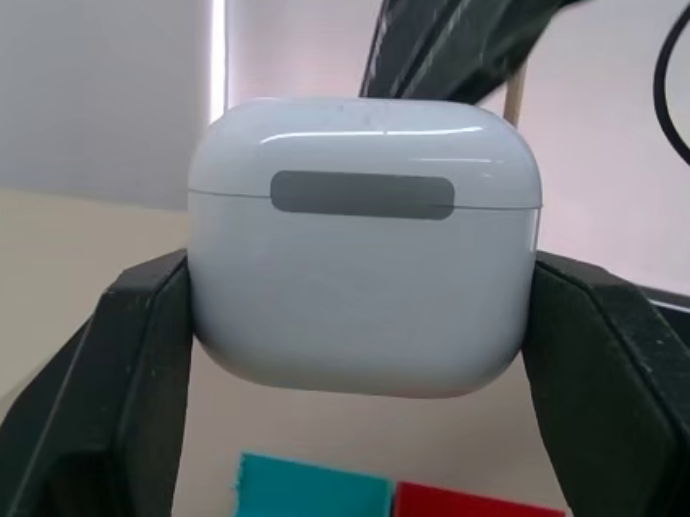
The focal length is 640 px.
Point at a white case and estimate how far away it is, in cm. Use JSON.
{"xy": [363, 252], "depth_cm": 8.7}
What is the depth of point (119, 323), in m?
0.076
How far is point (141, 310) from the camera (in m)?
0.078
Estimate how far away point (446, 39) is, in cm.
10.6
